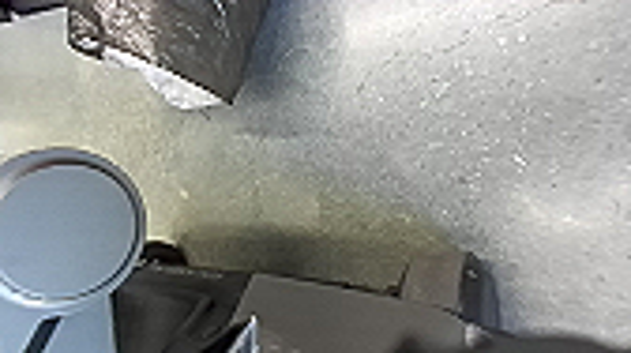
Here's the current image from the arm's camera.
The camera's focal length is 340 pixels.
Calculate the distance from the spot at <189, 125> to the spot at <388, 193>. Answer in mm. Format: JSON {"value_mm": 426}
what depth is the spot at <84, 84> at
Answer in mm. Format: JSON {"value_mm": 906}
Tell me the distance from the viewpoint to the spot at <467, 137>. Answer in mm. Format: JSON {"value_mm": 382}
